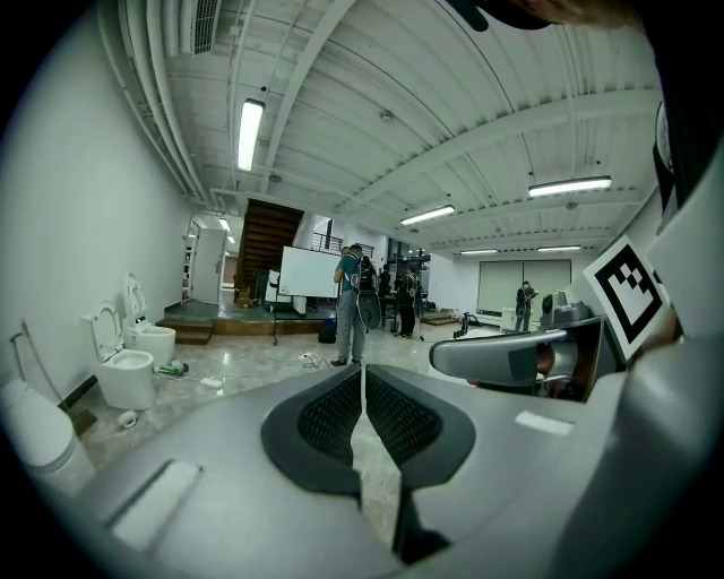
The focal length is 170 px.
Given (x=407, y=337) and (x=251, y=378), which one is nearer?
(x=251, y=378)

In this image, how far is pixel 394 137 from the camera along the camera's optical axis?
1.587 m

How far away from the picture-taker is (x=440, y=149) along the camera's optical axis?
5.144ft

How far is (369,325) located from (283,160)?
8.594 ft

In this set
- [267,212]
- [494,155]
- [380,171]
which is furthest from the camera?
[267,212]

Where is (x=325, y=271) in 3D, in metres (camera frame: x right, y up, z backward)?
(-0.753, 0.240, -3.216)

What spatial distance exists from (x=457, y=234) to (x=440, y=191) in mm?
2321

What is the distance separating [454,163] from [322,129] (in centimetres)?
169.6

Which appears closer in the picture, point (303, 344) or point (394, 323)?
point (303, 344)

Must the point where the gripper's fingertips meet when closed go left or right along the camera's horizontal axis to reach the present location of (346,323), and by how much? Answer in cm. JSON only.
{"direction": "left", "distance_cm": 22.4}

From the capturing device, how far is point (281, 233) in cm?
396.0

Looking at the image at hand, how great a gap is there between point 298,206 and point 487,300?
6540 mm

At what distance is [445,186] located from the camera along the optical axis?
237.5 cm

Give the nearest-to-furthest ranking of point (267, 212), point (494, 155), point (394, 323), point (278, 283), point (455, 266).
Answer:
point (494, 155) < point (278, 283) < point (267, 212) < point (394, 323) < point (455, 266)

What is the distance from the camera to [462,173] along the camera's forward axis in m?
1.990

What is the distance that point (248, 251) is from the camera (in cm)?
409.4

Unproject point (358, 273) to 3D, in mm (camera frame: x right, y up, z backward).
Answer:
(-75, 133, -1984)

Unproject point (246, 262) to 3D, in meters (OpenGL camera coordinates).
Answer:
(-3.382, 0.615, -4.282)

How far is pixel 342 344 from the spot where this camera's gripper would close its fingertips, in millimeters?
2038

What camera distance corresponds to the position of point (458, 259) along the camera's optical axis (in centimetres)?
582.1

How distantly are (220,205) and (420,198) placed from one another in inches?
162.44

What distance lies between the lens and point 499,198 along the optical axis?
231.5 cm

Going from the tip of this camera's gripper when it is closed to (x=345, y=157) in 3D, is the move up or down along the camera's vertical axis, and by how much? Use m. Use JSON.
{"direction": "up", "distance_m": 1.797}

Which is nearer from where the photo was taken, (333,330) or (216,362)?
(216,362)

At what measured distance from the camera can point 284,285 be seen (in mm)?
2755

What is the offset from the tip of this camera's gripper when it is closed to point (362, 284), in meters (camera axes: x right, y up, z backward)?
(-0.031, 0.054, -1.906)

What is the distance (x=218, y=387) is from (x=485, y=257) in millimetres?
7327
